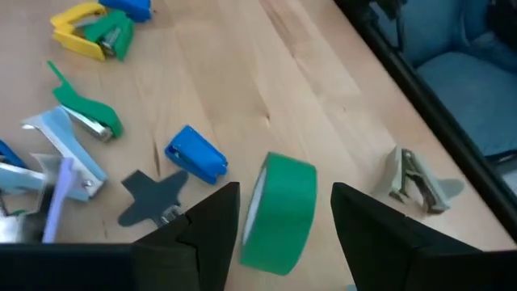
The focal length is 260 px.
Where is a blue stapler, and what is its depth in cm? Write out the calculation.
Pixel: (191, 152)
Opposite edges: (174, 137), (217, 175)
Size in pixels = √((217 - 174)² + (175 - 137)²) = 57 px
Real size ≈ 3.4 cm
Depth = focal length × real size / size in pixels = 260 × 3.4 / 57 = 15.5 cm
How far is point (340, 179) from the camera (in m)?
0.183
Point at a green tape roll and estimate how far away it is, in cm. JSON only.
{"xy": [283, 205], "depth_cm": 10.8}
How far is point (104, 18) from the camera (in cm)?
20.0
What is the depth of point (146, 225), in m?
0.148
